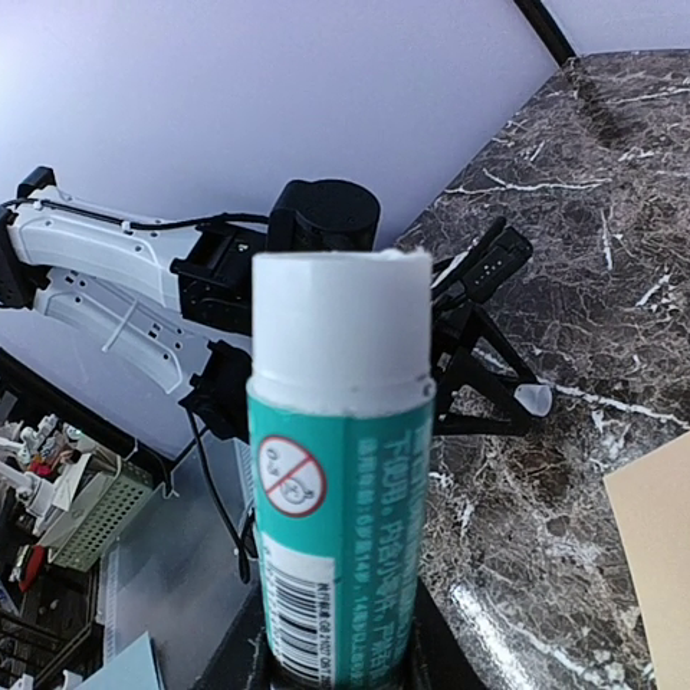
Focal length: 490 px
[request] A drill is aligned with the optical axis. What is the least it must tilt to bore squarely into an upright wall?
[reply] around 29 degrees
